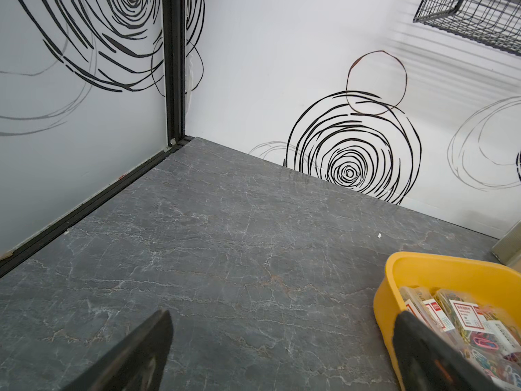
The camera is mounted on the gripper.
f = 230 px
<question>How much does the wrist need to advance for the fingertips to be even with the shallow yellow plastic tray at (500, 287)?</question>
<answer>179 mm</answer>
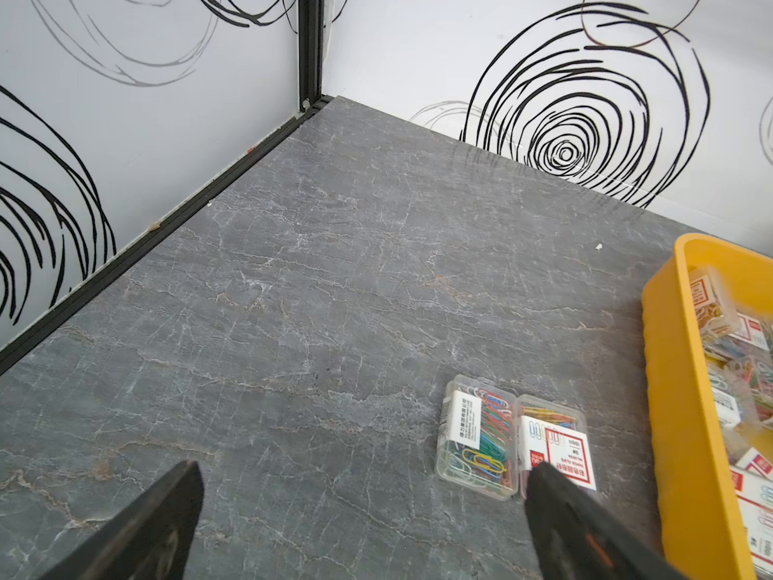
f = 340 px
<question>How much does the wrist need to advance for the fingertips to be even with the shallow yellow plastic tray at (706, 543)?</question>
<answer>45 mm</answer>
